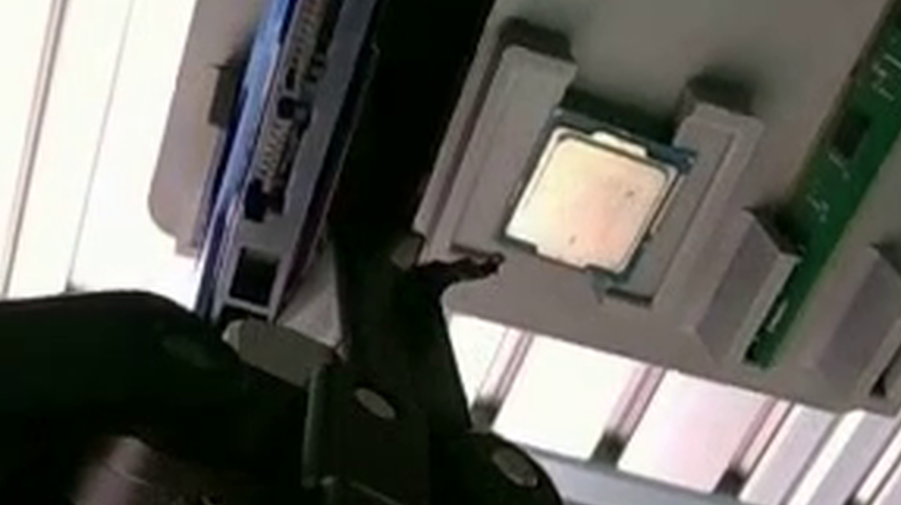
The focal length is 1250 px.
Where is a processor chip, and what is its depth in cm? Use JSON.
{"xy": [594, 199], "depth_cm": 29.9}
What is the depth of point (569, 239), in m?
0.306
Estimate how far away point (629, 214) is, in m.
0.302
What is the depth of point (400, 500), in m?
0.108
